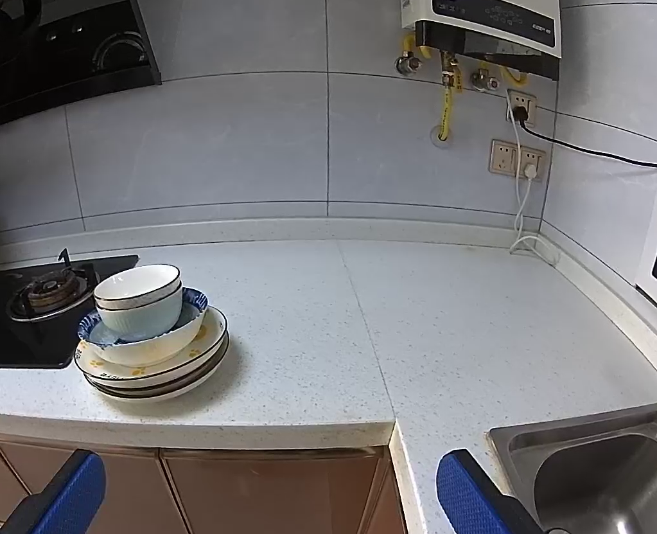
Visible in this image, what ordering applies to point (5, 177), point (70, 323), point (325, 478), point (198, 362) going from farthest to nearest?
point (5, 177), point (70, 323), point (325, 478), point (198, 362)

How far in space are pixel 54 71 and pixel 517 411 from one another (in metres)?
1.029

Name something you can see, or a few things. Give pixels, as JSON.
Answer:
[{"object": "steel sink", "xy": [611, 485]}]

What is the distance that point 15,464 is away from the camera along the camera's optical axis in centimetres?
41.9

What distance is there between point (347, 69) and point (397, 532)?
2.772 feet

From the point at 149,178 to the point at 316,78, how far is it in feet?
1.429

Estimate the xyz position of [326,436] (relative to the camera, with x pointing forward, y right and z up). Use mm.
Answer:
(420, 1, -192)

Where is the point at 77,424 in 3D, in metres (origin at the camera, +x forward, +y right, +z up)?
(0.379, -0.303, -0.183)

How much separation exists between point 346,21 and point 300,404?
2.524ft

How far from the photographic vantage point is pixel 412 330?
1.965ft

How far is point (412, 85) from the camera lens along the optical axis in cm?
82.1

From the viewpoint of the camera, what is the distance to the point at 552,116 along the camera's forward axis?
0.868m

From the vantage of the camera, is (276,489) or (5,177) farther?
(5,177)

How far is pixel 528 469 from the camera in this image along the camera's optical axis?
0.367 m

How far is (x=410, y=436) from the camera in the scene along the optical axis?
402mm

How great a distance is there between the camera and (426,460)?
0.370 metres

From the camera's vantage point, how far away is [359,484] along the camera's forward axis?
479mm

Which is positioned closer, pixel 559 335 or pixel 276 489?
pixel 276 489
